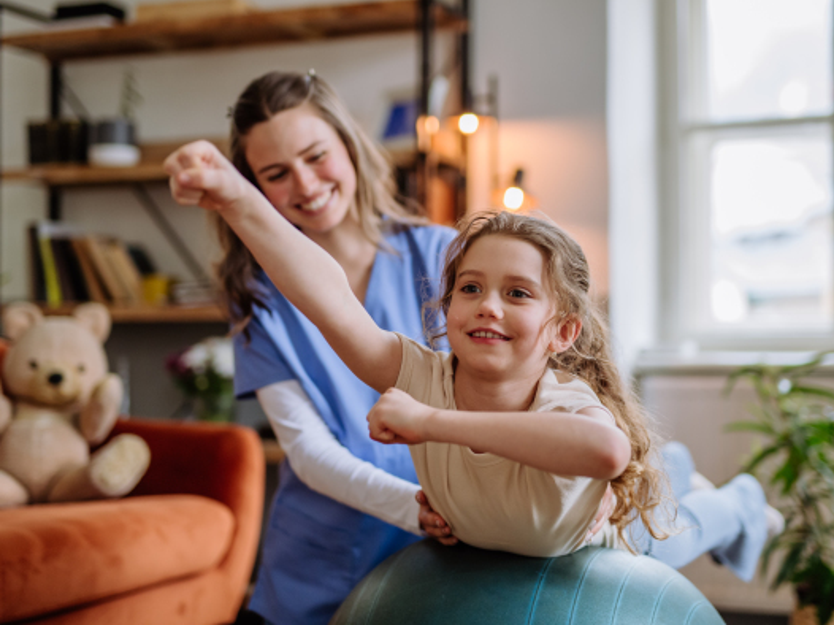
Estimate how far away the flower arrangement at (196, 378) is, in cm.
247.7
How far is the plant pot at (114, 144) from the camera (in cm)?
268.4
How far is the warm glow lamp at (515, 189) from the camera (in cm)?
228.4
